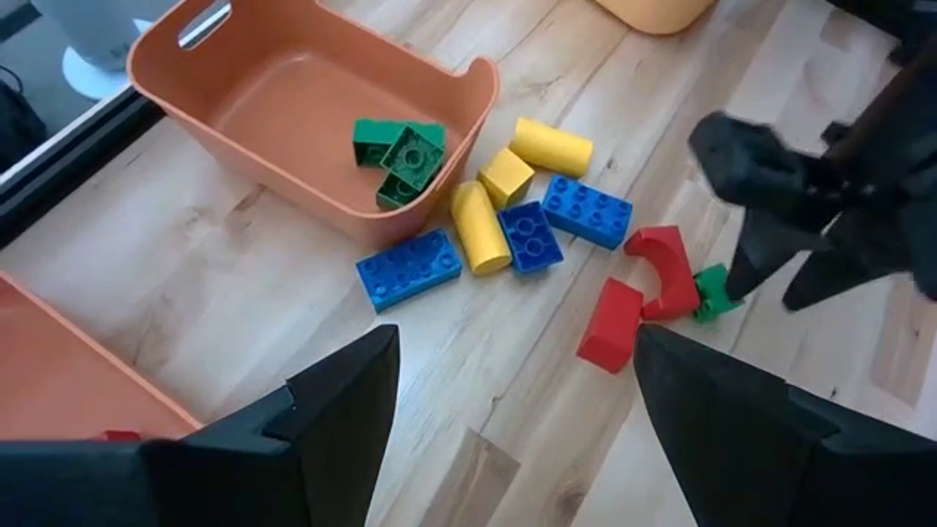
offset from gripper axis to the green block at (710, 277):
Right: 0.15 m and down: 0.06 m.
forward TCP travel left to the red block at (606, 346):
0.18 m.
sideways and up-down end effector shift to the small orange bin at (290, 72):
Left: 0.16 m and up: 0.07 m.
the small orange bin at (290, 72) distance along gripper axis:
0.32 m.
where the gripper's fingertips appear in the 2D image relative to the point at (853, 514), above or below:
Above.
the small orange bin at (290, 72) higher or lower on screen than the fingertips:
Higher.
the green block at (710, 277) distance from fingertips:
0.26 m.
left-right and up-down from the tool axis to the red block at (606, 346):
Right: 0.08 m and down: 0.10 m.
